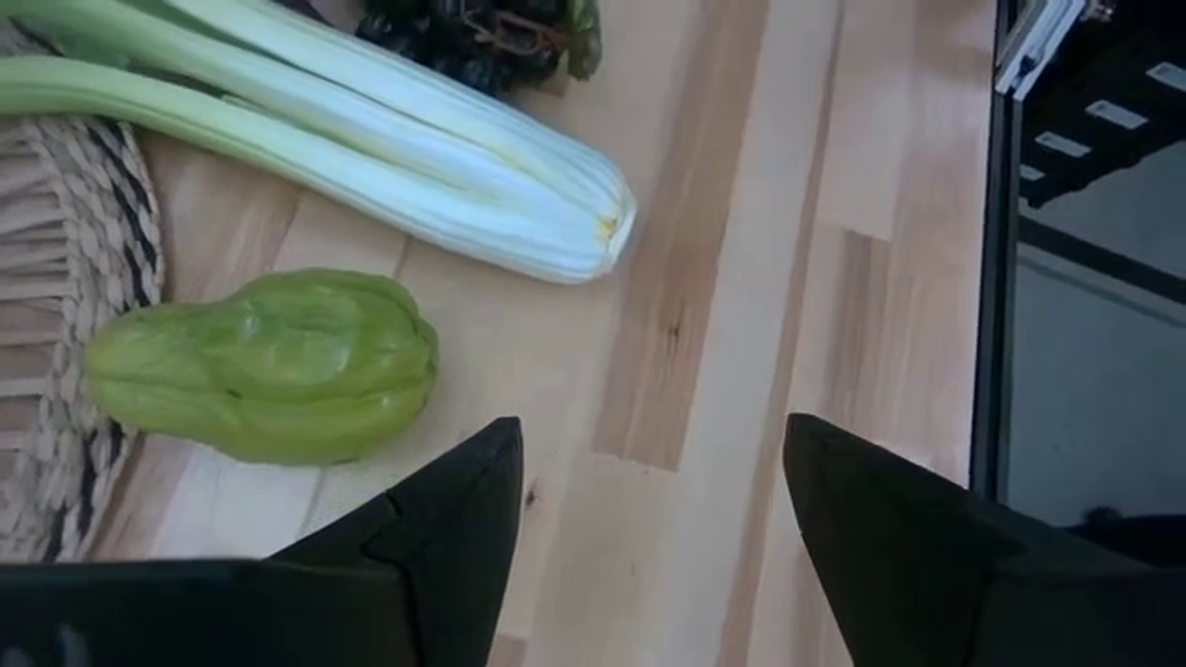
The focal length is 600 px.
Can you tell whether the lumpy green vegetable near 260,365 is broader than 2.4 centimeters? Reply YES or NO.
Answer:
YES
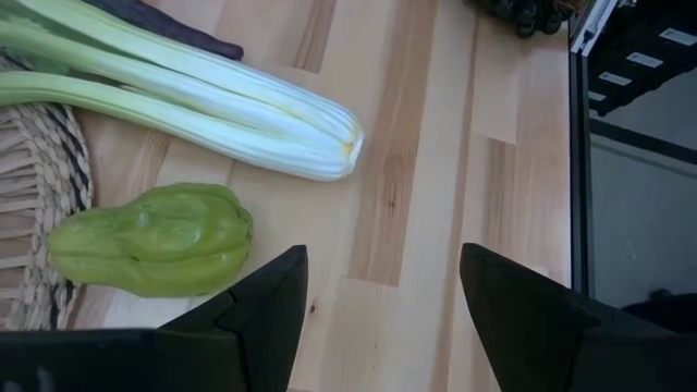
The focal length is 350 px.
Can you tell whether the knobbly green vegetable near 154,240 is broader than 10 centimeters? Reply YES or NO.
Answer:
NO
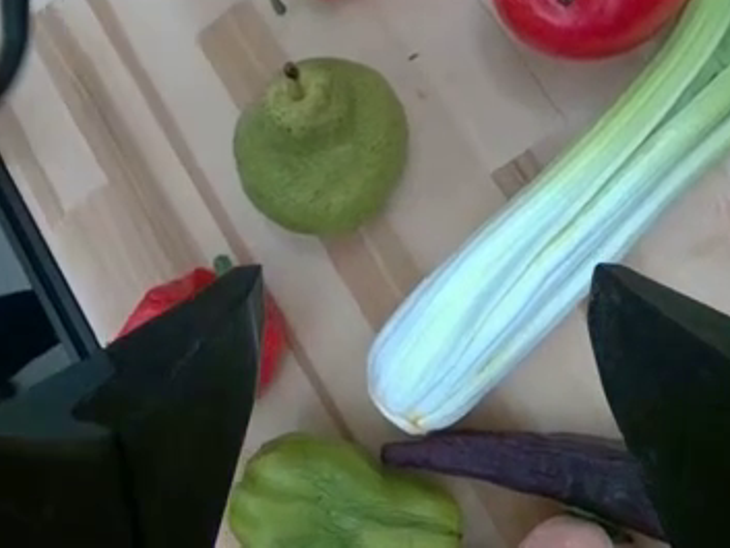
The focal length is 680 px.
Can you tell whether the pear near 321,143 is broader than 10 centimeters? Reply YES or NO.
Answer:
NO
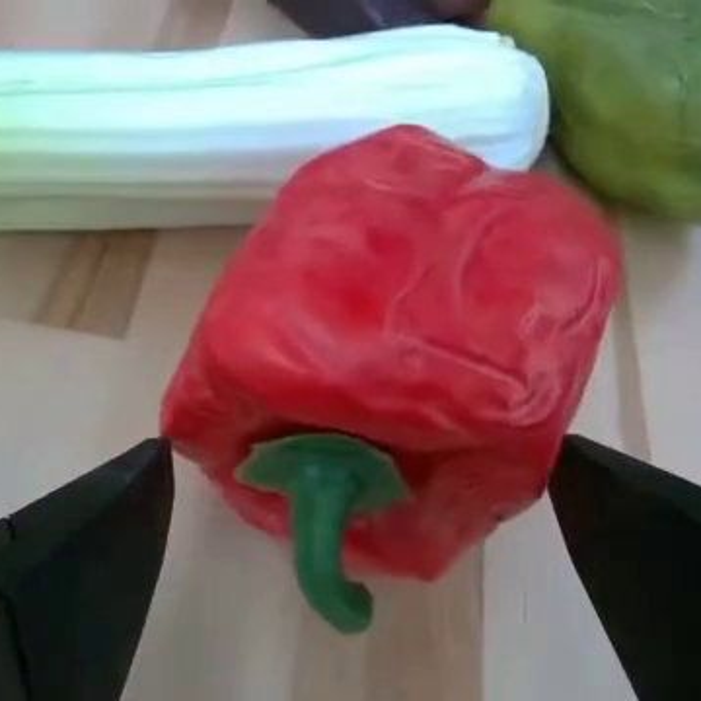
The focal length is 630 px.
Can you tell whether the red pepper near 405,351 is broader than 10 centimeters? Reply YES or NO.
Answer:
NO
